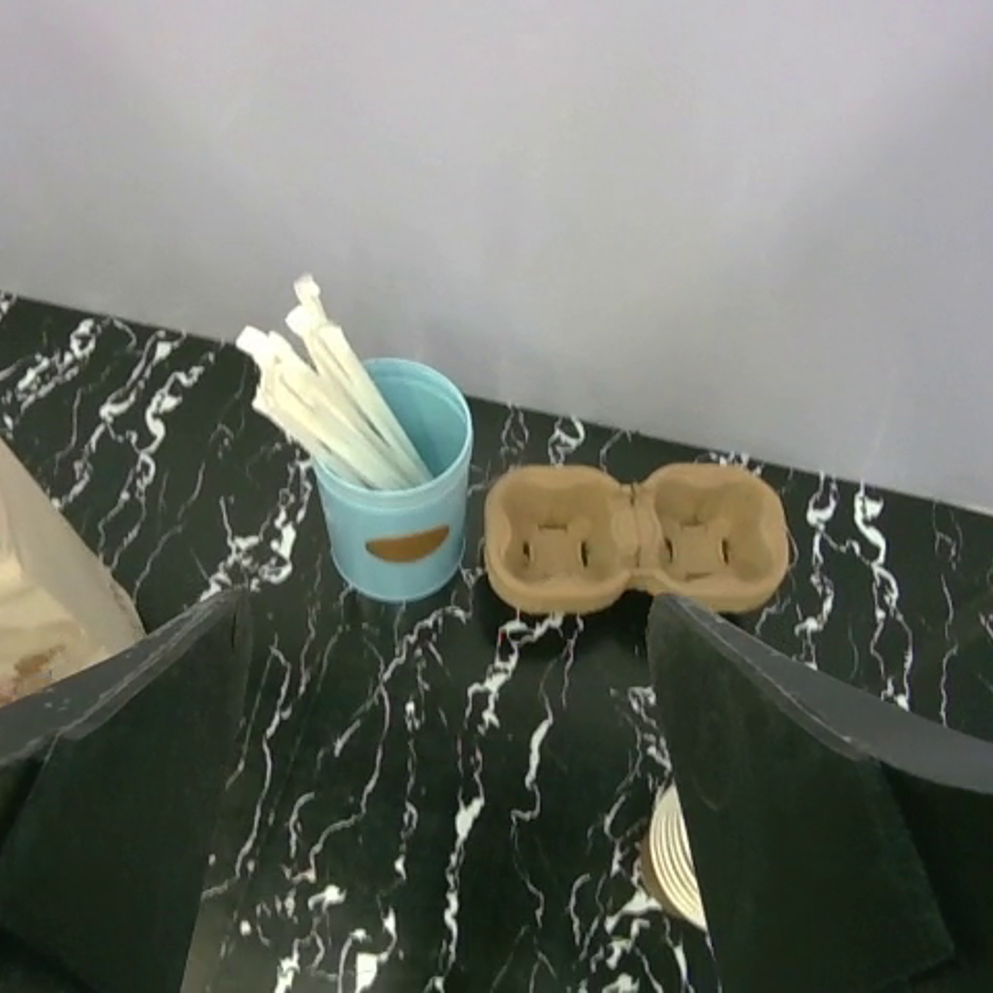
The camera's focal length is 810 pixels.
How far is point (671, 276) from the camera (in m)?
0.55
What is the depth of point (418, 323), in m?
0.66
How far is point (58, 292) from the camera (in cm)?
74.7
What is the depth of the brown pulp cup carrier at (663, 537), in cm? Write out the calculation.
True span ≈ 21.5 cm
Edge pixels: (487, 540), (787, 536)
Span in the image = √((787 − 487)² + (540 − 536)²) = 300 px
Depth = focal length × true span / span in the image = 810 × 21.5 / 300 = 58.0 cm
